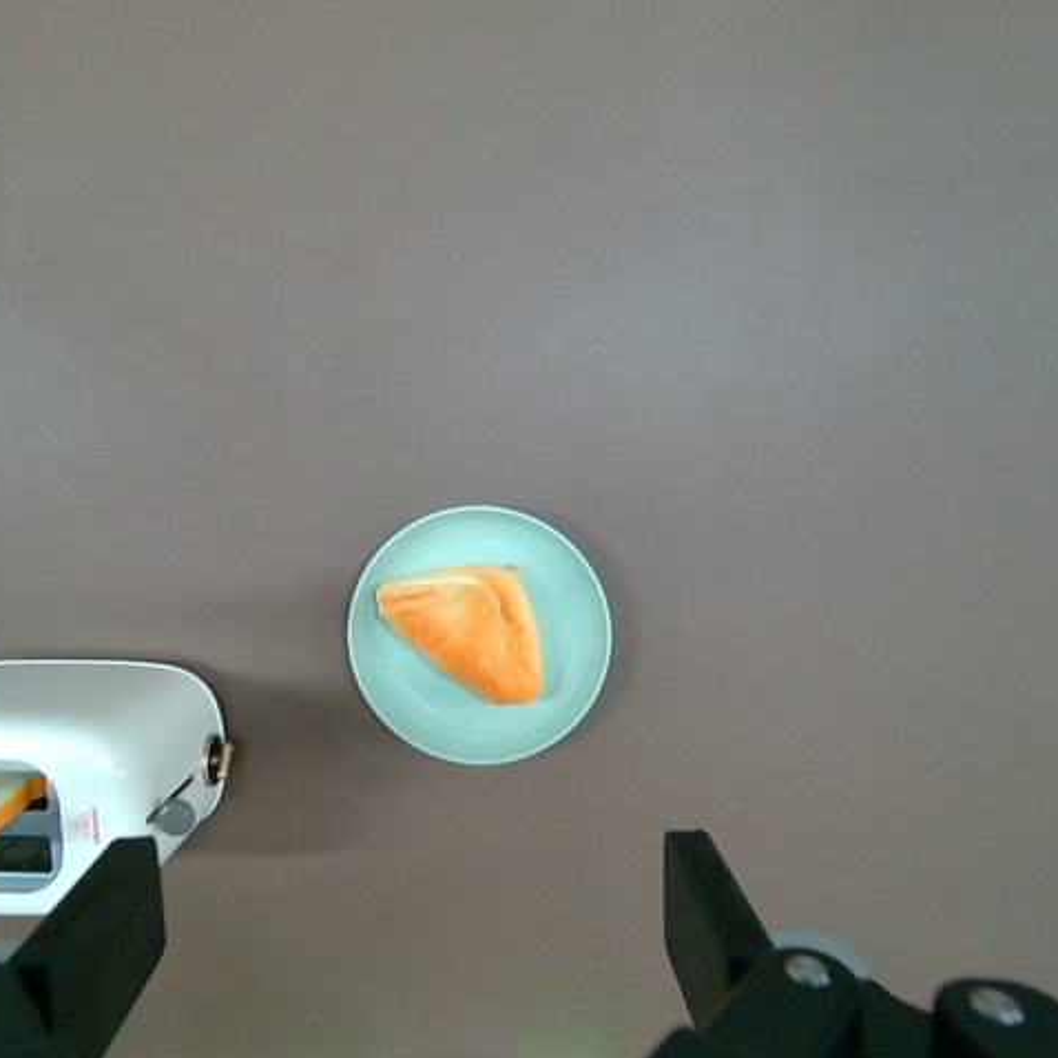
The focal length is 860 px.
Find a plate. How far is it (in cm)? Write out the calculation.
Pixel: (423, 707)
Opposite edges: (348, 636), (609, 636)
Size in pixels = 609 - 348 = 261 px
True size ≈ 20.0 cm
Distance = focal length × true size / size in pixels = 860 × 20.0 / 261 = 65.9 cm
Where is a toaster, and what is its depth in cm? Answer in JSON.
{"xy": [127, 747], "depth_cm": 54.9}
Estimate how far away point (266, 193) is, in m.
0.645
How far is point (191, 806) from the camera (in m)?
0.569
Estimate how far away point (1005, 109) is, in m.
0.609
